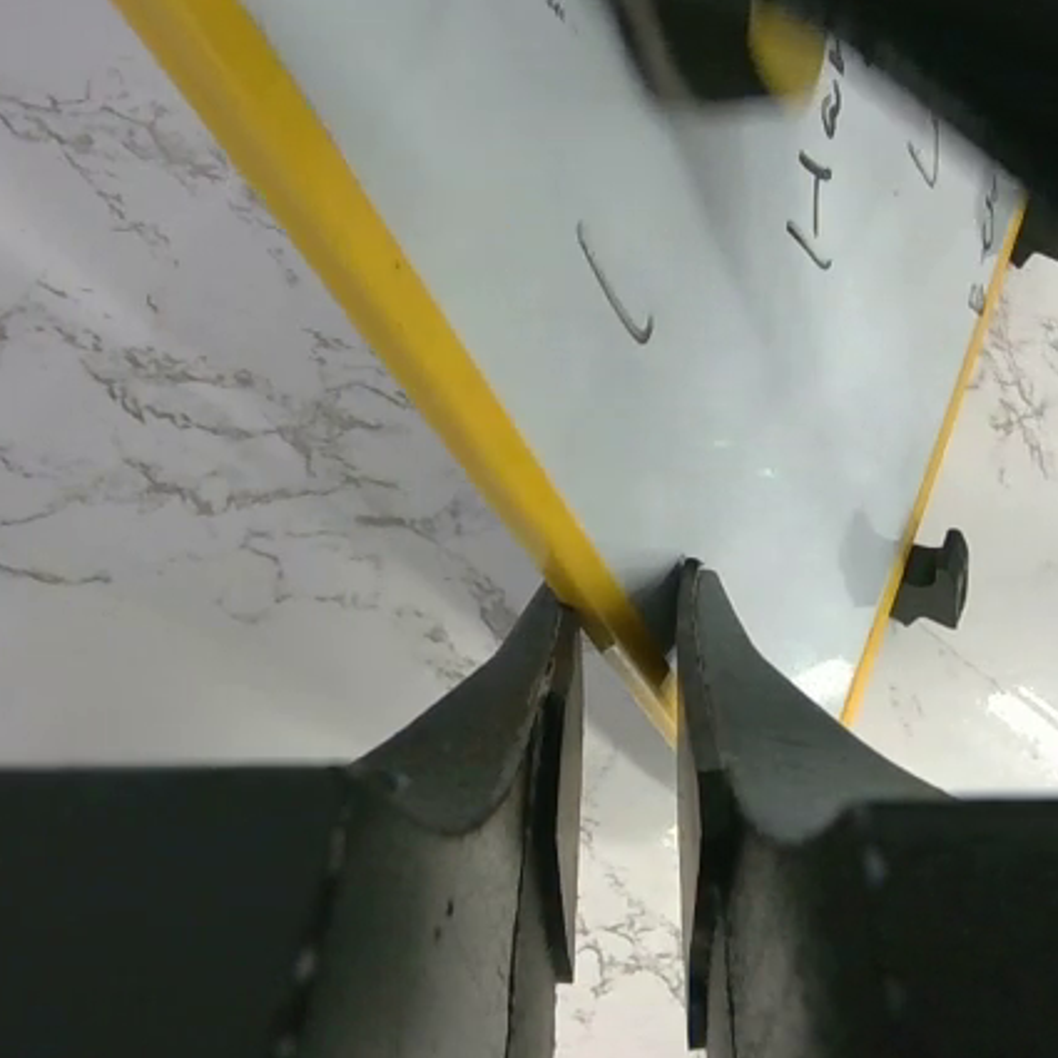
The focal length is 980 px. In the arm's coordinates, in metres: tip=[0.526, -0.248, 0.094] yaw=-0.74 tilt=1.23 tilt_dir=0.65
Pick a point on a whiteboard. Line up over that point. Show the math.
Whiteboard: at (715, 304)
Spot straight below the gripper: (627, 593)
Offset right in the picture ≈ 0.003 m
Offset up in the picture ≈ 0.039 m
Picture right, in the arm's axes = (cos(yaw), sin(yaw)) = (cos(-0.74), sin(-0.74)) = (0.738, -0.674)
Picture up, in the arm's axes = (-sin(yaw), cos(yaw)) = (0.674, 0.738)
Move = offset right × picture right + offset up × picture up = 0.003 × (0.738, -0.674) + 0.039 × (0.674, 0.738) = (0.029, 0.027) m
Goal = tip + move = (0.526, -0.248) + (0.029, 0.027) = (0.555, -0.221) m
Length of the move = √(0.029² + 0.027²) = 0.040 m
Already lined up (within 0.02 m)? 0.040 ≥ 0.02, so no
